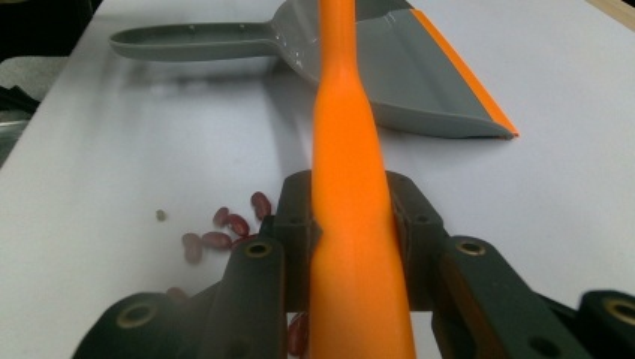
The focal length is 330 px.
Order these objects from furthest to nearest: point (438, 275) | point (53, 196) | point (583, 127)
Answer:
1. point (583, 127)
2. point (53, 196)
3. point (438, 275)

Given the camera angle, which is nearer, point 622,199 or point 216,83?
point 622,199

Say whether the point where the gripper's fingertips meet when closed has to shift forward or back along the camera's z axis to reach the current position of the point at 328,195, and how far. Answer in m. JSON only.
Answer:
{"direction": "back", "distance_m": 0.028}

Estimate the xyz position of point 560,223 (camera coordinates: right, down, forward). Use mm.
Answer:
(127, 23, 169)

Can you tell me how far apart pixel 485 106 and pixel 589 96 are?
0.283ft

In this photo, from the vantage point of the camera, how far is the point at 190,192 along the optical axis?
0.584 ft

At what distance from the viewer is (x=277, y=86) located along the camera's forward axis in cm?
24.0

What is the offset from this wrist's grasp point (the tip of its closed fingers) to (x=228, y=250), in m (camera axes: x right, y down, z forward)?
(-0.051, 0.028, 0.043)

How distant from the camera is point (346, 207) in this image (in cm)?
8.1

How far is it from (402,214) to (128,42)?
0.211 meters

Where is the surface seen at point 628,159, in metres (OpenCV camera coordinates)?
(0.191, -0.012, 0.199)

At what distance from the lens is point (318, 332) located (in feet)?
0.223

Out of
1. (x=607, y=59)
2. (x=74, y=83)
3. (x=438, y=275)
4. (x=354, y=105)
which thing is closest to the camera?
(x=438, y=275)

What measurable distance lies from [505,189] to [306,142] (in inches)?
4.65

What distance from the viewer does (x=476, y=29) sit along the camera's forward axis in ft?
0.992

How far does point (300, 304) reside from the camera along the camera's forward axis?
78 mm

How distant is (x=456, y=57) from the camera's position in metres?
0.263

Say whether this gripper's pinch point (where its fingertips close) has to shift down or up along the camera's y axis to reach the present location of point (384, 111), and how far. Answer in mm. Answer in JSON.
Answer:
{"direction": "up", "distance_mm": 47}

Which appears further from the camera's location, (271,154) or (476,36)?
(476,36)

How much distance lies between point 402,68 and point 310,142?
0.354 ft

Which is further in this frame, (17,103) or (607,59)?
(17,103)

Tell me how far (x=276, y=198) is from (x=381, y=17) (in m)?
0.221

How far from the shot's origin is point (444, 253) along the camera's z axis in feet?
0.227

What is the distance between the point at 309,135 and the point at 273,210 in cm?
6.0

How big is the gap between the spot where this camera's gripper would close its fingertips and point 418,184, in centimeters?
8.6

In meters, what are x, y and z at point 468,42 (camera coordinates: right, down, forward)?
(0.134, -0.121, 0.286)

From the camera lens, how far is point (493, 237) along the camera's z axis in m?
0.163
